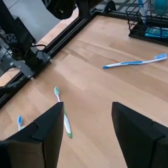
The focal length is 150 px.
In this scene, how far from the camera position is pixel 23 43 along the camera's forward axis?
20.18 inches

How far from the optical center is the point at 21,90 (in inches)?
23.47

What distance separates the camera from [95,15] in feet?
2.30

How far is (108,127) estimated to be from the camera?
0.38m

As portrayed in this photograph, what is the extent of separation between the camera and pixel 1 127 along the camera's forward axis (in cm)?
52.0

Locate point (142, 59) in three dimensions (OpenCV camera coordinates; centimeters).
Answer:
(17.5, -7.2, 46.4)

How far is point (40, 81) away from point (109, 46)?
0.29 m

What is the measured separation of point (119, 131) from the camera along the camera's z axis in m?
0.09

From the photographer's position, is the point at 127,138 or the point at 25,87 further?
the point at 25,87

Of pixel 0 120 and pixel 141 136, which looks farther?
pixel 0 120

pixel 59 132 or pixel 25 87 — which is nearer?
pixel 59 132

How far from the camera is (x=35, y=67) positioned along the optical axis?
23.79 inches

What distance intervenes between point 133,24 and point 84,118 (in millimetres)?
389

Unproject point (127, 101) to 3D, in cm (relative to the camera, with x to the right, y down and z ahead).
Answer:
(11.4, 4.5, 40.5)

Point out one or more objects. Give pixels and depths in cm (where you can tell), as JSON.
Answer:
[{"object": "blue toothbrush", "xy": [137, 61], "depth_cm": 46.3}, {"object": "small black wire caddy", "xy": [158, 21]}]

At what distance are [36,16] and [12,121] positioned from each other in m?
3.15

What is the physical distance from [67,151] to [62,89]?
0.669ft

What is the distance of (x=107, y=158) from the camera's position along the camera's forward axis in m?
0.34
